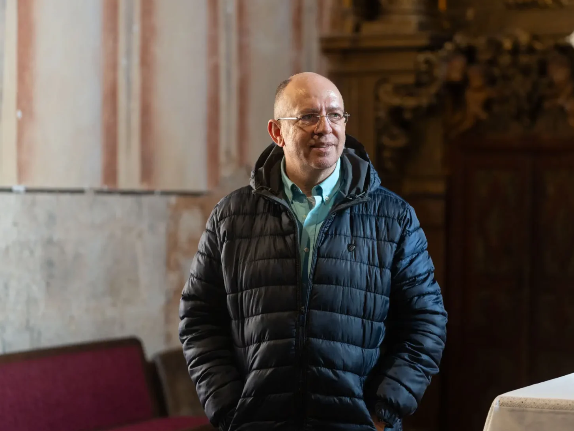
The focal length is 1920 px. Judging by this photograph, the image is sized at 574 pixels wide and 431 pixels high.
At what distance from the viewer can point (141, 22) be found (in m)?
9.89

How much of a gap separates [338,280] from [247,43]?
250 inches

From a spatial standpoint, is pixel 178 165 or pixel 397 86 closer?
pixel 178 165

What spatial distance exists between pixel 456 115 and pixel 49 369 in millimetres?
4757

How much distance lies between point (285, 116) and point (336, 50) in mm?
7141

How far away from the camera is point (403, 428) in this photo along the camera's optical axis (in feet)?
40.6

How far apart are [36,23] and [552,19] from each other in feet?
15.2

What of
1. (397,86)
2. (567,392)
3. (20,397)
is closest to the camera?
(567,392)

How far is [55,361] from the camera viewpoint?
28.2ft

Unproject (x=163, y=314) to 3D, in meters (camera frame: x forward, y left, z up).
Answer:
(10.22, 0.66, -0.53)

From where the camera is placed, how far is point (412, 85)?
1223cm

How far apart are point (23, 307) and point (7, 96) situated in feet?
3.04

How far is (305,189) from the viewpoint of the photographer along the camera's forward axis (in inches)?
217

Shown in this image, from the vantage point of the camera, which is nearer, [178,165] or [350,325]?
[350,325]

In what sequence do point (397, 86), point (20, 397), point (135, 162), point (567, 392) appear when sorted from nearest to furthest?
point (567, 392) → point (20, 397) → point (135, 162) → point (397, 86)

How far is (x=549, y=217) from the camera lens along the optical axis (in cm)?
1232

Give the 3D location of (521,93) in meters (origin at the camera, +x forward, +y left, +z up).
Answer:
(12.06, -1.47, 0.76)

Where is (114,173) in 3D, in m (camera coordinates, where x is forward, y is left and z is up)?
(9.57, 0.86, 0.21)

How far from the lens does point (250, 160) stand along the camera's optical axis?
11.5 metres

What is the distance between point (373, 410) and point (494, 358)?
7.22 meters

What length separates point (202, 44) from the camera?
425 inches

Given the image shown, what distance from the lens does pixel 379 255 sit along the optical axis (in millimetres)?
5381

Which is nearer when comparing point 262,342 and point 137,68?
point 262,342
